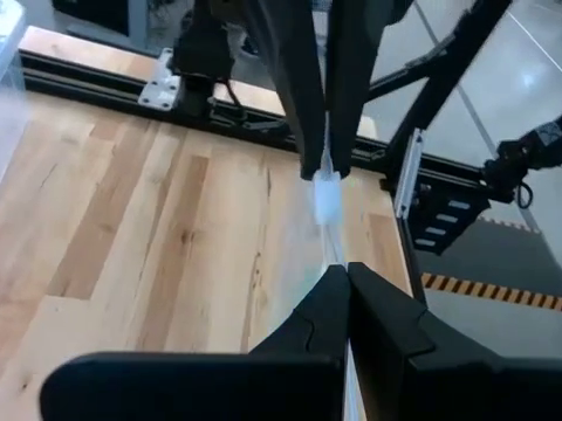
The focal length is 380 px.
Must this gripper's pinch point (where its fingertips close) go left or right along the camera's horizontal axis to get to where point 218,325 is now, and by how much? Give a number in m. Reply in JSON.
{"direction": "left", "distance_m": 0.089}

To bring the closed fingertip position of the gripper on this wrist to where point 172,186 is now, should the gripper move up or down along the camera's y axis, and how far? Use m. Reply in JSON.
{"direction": "up", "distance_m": 0.054}

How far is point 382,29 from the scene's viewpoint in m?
0.111

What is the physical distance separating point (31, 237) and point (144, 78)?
1.168ft

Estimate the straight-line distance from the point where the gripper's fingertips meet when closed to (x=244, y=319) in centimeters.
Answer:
36.5

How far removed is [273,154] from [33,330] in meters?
0.420

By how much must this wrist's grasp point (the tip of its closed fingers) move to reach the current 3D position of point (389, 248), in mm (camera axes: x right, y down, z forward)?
(156, 41, 486)

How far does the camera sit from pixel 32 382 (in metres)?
0.360

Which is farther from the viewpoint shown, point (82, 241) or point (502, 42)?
point (502, 42)

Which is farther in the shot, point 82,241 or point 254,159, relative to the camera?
point 254,159

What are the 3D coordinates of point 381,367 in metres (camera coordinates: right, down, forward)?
(0.019, 0.029, 0.068)

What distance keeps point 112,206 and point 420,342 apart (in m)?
0.509

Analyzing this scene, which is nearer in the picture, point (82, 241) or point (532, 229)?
point (82, 241)

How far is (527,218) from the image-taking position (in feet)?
6.836

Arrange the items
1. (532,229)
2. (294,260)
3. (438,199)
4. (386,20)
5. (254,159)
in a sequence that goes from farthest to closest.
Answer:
1. (532,229)
2. (438,199)
3. (254,159)
4. (294,260)
5. (386,20)

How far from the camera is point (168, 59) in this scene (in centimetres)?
69.4

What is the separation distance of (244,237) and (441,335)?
475 mm

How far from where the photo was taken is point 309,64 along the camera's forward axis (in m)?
0.110

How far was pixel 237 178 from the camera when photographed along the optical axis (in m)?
0.601

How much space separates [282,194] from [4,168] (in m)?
0.369

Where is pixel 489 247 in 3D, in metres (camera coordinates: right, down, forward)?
(1.054, 0.186, 1.834)

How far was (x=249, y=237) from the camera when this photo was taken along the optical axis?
1.751ft

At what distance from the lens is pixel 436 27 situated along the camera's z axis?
360.3 centimetres

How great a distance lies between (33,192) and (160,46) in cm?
189.6

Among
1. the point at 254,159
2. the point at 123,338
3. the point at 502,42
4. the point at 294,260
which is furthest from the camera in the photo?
the point at 502,42

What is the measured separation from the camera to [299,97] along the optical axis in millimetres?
111

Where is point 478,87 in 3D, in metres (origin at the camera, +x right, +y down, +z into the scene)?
(1.670, -1.046, 3.091)
